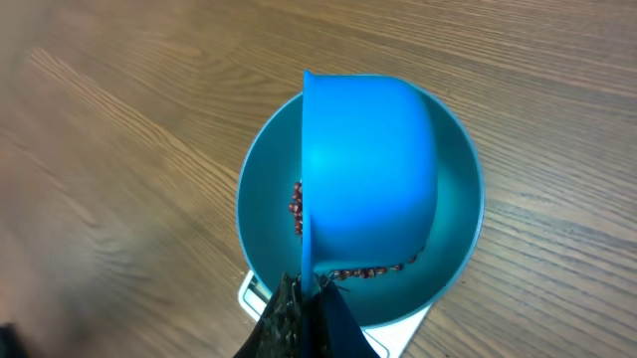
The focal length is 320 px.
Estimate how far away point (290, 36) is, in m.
0.396
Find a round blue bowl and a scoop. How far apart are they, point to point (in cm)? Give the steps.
Round blue bowl: pixel (385, 297), depth: about 22.8 cm
Scoop: pixel (368, 145), depth: about 10.5 cm
Difference in the image plane: about 10.1 cm
Depth difference = 22.8 - 10.5 = 12.3 cm
Distance = sqrt(difference in the image plane^2 + depth difference^2) = sqrt(10.1^2 + 12.3^2) = 15.9 cm
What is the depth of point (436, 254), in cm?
23.1
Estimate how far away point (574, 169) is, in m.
0.250
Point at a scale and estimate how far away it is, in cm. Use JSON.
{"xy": [390, 337], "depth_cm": 25.3}
